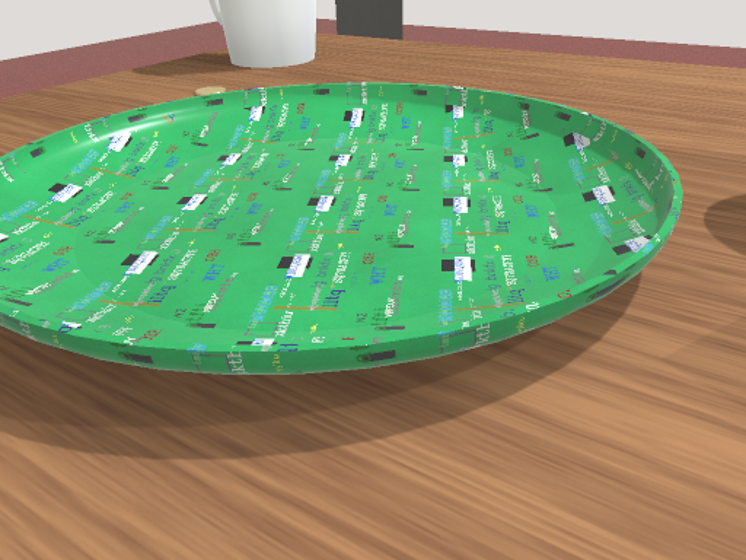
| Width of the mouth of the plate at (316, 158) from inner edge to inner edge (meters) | 0.25 |
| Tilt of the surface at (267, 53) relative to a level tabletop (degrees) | 83 |
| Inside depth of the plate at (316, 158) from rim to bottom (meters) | 0.02 |
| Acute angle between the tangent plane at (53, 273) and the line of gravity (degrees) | 77 |
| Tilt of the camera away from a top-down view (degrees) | 61 |
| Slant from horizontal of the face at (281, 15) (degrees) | 86 |
